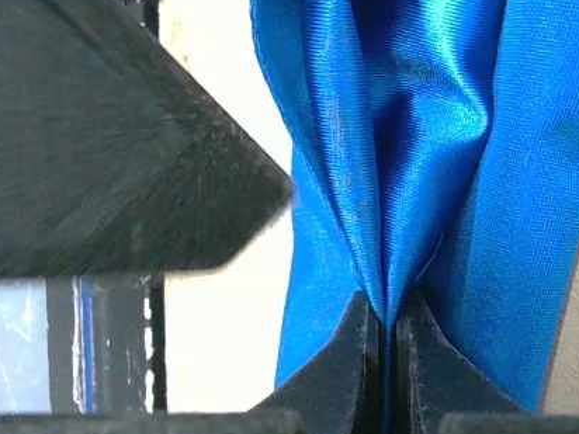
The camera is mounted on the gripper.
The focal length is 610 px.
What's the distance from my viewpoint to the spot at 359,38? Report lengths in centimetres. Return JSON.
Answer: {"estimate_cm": 13.3}
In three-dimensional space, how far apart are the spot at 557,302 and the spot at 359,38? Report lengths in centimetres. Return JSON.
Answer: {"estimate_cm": 7.0}
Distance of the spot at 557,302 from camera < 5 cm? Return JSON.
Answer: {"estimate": false}
